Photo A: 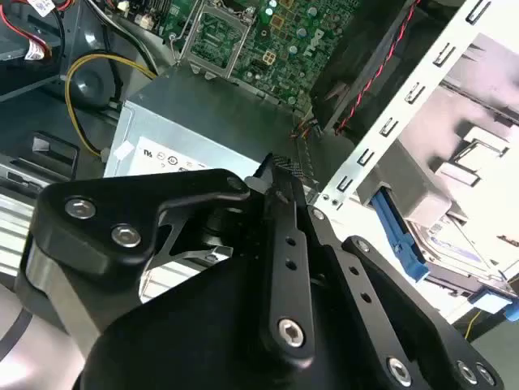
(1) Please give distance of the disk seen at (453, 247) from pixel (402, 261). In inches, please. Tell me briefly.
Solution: Straight line: 2.5 in.
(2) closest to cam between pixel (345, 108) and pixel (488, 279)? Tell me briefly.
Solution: Pretty sure it's pixel (345, 108).
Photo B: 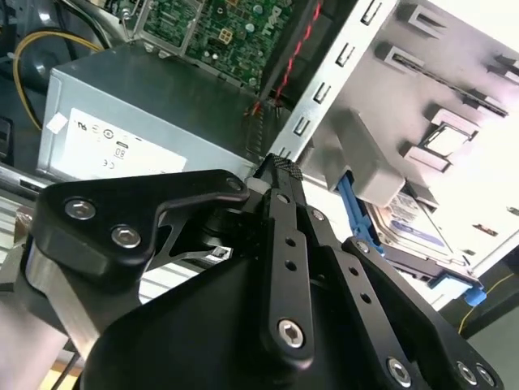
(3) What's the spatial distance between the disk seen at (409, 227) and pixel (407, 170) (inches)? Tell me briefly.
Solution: Looks like 4.4 in.
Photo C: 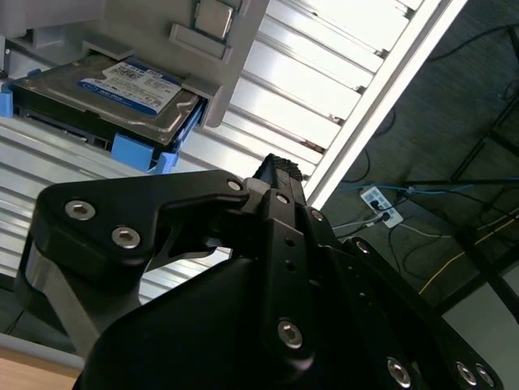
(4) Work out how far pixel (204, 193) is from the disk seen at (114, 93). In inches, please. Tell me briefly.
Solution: About 7.3 in apart.
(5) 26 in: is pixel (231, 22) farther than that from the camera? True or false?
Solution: false
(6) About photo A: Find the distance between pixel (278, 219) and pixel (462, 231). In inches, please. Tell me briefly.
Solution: ~12.9 in
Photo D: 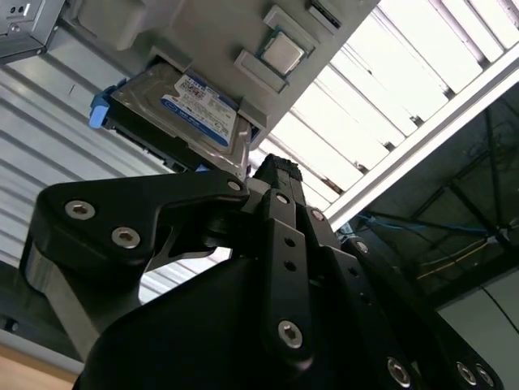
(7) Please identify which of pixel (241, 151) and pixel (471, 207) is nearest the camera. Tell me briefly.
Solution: Going with pixel (241, 151).
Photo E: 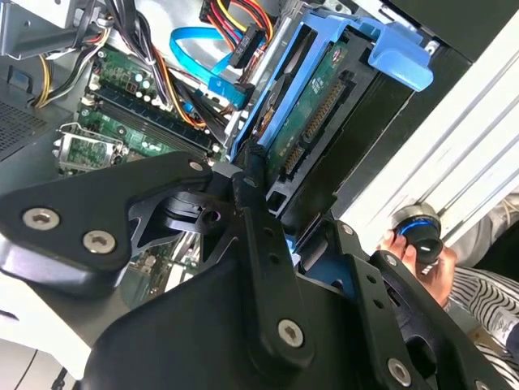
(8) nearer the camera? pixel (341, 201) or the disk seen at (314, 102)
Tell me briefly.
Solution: Going with the disk seen at (314, 102).
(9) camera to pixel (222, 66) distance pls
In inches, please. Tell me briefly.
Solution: 11.3 in, roughly.
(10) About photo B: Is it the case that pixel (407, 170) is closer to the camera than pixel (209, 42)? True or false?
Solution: false
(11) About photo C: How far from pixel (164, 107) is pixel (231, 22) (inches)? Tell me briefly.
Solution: Around 4.4 in.
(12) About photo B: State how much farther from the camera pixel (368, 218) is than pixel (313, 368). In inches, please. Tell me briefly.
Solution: 8.3 in more distance.
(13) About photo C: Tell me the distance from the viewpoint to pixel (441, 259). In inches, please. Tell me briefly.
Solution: It's about 60.5 in away.
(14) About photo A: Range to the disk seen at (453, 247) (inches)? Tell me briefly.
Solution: About 11.9 in from the camera.
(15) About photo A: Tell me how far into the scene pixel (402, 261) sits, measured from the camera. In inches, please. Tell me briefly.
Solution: Its depth is about 11.0 in.
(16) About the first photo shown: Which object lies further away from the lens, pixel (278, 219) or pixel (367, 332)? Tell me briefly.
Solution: Pixel (278, 219) is deeper.
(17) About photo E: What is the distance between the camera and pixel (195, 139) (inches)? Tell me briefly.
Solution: I'd say 14.2 in.
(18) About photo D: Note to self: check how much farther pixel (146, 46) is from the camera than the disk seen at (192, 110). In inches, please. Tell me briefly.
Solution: Roughly 2.6 in farther from the camera.
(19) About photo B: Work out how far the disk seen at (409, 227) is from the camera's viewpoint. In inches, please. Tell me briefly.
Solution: I'd estimate 11.6 in.
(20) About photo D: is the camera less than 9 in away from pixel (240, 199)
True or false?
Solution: true
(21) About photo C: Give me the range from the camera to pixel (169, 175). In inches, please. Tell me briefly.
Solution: About 4.0 in from the camera.
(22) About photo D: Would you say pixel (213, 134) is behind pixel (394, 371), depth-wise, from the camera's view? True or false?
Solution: true
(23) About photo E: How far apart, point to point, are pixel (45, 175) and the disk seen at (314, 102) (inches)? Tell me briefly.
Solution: approx 15.0 in
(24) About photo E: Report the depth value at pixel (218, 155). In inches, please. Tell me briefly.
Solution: Roughly 14.9 in.
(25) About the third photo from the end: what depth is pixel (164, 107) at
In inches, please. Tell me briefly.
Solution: Approximately 10.2 in.
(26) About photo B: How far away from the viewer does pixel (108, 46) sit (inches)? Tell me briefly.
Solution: Roughly 12.0 in.
